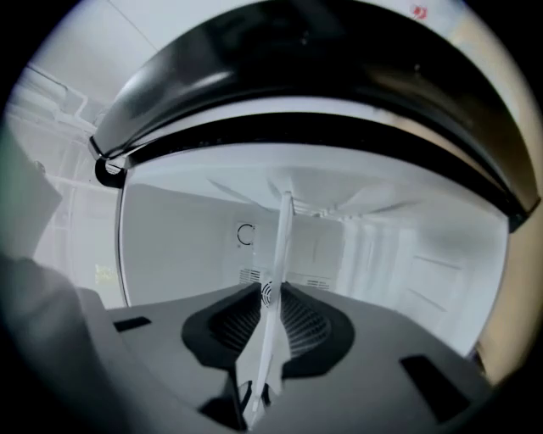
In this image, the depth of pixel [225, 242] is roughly 0.243 meters.
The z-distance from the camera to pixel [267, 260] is 0.231 meters.
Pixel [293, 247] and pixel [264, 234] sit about 0.059 meters from each other.
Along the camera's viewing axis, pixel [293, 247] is 0.230 meters out.
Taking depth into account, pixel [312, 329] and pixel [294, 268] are 0.174 meters apart.
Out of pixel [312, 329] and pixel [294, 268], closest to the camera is pixel [312, 329].
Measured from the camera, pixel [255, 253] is 0.235 meters away.
